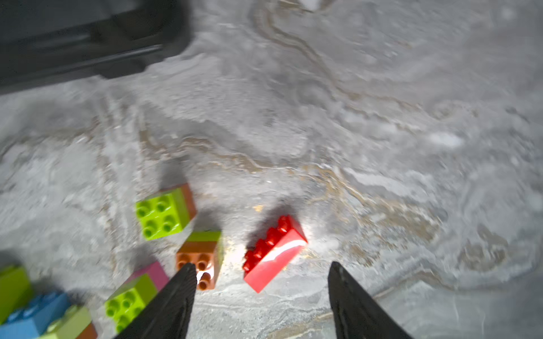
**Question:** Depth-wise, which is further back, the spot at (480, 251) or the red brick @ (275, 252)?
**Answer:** The spot at (480, 251)

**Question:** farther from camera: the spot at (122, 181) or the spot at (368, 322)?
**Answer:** The spot at (122, 181)

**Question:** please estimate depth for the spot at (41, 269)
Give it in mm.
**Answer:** ~202 mm

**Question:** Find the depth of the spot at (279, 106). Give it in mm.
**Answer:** ~182 mm

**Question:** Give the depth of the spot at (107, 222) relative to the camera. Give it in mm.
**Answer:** ~196 mm

